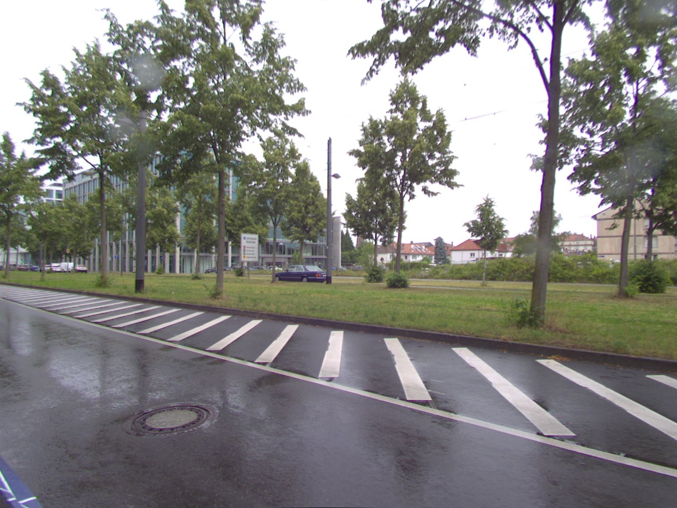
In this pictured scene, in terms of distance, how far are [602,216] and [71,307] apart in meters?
76.3

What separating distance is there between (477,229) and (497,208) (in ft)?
6.69

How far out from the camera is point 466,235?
3216 centimetres

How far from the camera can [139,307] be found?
46.5 ft

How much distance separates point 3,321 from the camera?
11049 mm

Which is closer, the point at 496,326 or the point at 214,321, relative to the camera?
the point at 496,326

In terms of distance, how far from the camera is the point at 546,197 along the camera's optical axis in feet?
25.1

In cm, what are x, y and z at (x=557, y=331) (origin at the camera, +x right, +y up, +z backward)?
(378, -129, -738)

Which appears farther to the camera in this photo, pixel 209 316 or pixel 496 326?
pixel 209 316

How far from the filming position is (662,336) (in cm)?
750

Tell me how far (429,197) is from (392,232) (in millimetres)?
16272

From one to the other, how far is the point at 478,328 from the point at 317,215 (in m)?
35.5

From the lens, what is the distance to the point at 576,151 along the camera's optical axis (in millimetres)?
16414

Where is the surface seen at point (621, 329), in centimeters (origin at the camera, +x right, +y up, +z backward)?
(547, -141, -829)

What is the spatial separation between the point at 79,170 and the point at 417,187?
1852 cm

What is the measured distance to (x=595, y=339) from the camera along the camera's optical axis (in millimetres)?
6707

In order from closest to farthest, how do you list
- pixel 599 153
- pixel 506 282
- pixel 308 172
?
pixel 599 153
pixel 308 172
pixel 506 282

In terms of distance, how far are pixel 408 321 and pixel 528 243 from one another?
76.7m

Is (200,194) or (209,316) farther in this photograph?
(200,194)

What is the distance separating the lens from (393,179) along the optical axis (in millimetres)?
25329

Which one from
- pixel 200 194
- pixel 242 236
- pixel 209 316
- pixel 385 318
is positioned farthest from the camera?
pixel 242 236

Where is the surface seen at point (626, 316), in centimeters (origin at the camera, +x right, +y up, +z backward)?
(667, -142, -993)

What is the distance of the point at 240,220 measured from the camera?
49.7 metres
